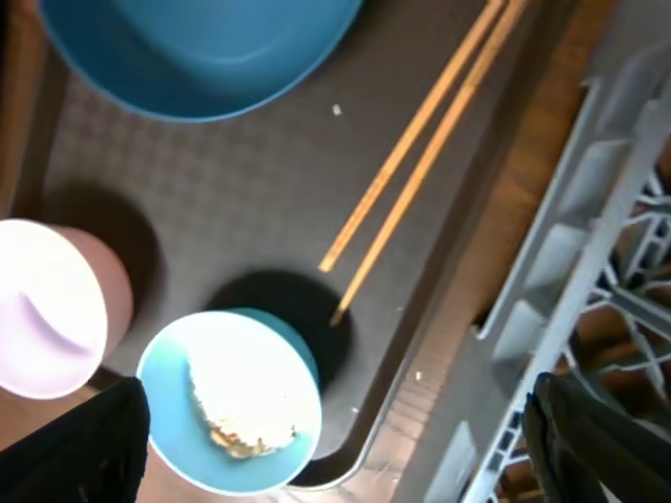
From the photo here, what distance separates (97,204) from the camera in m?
0.320

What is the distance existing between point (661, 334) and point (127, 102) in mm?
312

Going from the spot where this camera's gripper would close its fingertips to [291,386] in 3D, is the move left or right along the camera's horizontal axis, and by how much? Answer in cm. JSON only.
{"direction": "left", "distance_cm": 2.7}

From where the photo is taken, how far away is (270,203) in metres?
0.296

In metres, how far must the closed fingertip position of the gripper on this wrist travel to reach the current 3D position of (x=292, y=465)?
0.207

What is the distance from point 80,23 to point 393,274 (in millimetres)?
243

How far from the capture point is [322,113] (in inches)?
11.09

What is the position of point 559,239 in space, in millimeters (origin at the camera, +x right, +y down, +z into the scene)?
(106, -6, 214)

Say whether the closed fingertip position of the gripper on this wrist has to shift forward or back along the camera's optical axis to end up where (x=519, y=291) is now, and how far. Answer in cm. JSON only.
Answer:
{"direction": "forward", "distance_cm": 13.3}

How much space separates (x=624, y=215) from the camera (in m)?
0.172

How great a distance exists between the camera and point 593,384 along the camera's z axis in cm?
26.9

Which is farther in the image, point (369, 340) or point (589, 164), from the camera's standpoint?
point (369, 340)

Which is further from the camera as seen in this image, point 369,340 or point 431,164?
point 369,340

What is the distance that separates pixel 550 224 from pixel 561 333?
0.201 ft

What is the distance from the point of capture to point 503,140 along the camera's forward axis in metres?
0.264

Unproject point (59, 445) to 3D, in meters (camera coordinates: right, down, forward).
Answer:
(-0.044, 0.031, 0.072)

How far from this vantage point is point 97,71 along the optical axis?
259 millimetres

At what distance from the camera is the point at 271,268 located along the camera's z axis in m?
0.303

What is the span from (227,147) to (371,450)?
22.8 cm

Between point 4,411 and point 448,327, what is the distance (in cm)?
36.6

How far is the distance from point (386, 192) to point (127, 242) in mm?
186

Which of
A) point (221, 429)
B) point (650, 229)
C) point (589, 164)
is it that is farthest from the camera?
point (221, 429)

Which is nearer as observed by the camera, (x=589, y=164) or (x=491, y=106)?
(x=589, y=164)

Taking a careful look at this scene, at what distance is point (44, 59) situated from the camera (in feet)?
1.016

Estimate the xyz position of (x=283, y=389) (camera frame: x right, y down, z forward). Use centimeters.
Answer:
(-3.4, 9.1, 29.8)

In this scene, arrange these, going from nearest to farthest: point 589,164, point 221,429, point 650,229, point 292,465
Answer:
1. point 589,164
2. point 650,229
3. point 292,465
4. point 221,429

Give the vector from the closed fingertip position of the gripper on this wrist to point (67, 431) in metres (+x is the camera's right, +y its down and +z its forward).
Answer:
(-0.043, -0.004, -0.020)
